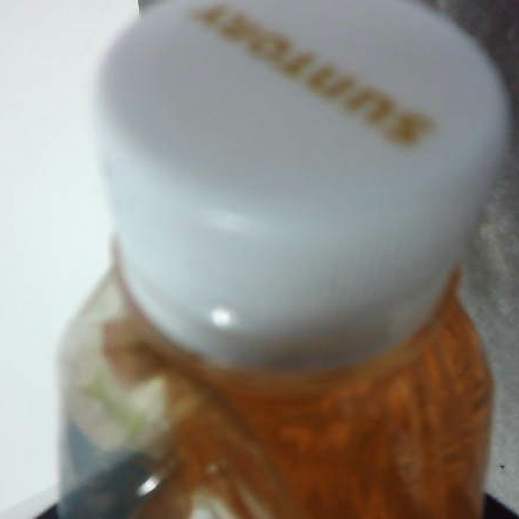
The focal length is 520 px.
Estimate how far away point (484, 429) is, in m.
0.312
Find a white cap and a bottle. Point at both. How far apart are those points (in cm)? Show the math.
White cap: at (304, 150), depth ≈ 24.9 cm
Bottle: at (276, 379), depth ≈ 27.5 cm
Difference in the image plane ≈ 11.4 cm
Depth difference = 27.5 − 24.9 = 2.6 cm
Distance = √(difference in the image plane² + depth difference²) = √(11.4² + 2.6²) = 11.7 cm
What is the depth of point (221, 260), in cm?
25.5
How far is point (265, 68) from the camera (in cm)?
22.7
